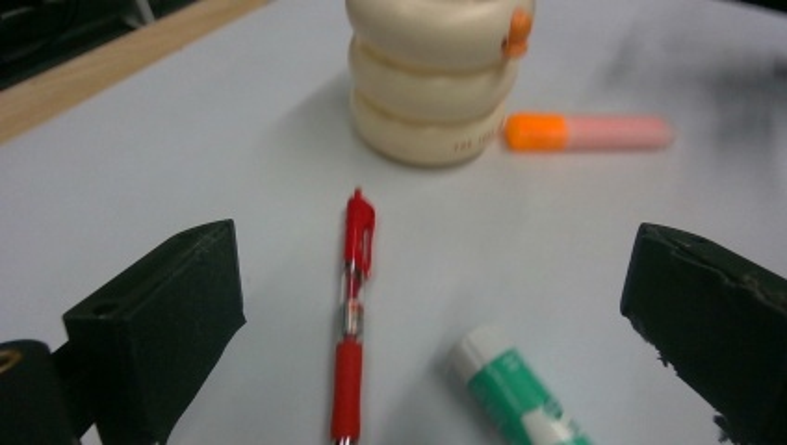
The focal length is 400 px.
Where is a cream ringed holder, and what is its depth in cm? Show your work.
Location: (433, 78)
Endpoints: (351, 83), (513, 83)
Apparent size = 513 - 351 = 162 px
Physical size ≈ 9.3 cm
Distance = focal length * physical size / apparent size = 400 * 9.3 / 162 = 23.0 cm
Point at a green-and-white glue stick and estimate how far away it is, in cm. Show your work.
Location: (516, 394)
Endpoints: (490, 419), (540, 380)
Apparent size = sqrt((540 - 490)^2 + (419 - 380)^2) = 63 px
Physical size ≈ 2.4 cm
Distance = focal length * physical size / apparent size = 400 * 2.4 / 63 = 15.2 cm
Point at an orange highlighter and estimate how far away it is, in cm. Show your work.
Location: (587, 132)
Endpoints: (503, 131), (670, 131)
Apparent size = 670 - 503 = 167 px
Physical size ≈ 11.8 cm
Distance = focal length * physical size / apparent size = 400 * 11.8 / 167 = 28.3 cm
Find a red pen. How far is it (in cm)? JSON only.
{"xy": [353, 312], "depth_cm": 18.4}
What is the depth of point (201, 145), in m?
0.263
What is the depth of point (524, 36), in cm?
20.0
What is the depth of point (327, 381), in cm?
17.2
